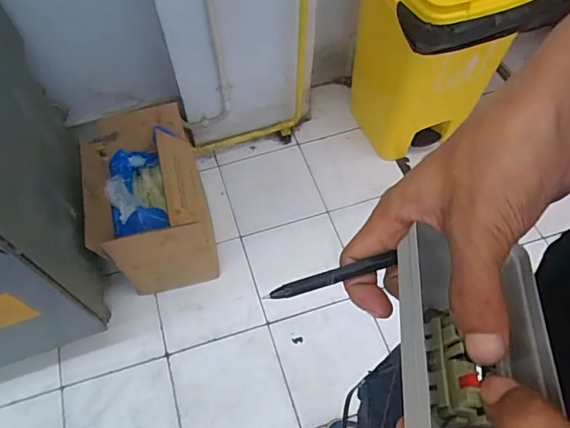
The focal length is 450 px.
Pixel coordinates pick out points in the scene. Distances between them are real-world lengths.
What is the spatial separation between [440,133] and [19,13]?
4.339ft

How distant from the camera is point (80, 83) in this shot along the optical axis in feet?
4.562

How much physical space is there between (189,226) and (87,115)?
27.48 inches

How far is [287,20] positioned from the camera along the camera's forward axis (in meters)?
1.373

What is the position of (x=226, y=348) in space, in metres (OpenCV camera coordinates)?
(-0.165, 0.379, 1.277)

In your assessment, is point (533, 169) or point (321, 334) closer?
point (533, 169)

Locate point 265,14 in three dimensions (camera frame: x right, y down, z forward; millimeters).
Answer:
(-58, -581, 1323)

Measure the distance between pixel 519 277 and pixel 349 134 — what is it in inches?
57.47

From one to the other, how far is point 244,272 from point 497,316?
1227 mm

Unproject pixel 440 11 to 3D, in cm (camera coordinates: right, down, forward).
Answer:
(35.1, -45.8, 105.0)

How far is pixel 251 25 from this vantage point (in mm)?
1334

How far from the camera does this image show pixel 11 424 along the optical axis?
3.828ft

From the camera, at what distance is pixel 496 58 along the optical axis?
1385 mm

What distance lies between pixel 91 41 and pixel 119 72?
0.429 feet

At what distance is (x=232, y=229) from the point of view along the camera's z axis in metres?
1.466

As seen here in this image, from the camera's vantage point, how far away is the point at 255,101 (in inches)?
60.97

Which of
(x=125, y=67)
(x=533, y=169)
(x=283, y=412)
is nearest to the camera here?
(x=533, y=169)

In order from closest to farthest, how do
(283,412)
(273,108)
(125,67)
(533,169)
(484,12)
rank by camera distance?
(533,169), (484,12), (283,412), (125,67), (273,108)

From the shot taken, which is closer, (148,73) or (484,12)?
(484,12)

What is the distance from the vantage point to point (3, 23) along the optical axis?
107.1 centimetres

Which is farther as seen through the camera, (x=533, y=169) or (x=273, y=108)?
(x=273, y=108)

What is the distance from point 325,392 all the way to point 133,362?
1.756 feet

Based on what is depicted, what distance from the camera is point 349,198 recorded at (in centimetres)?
155.8
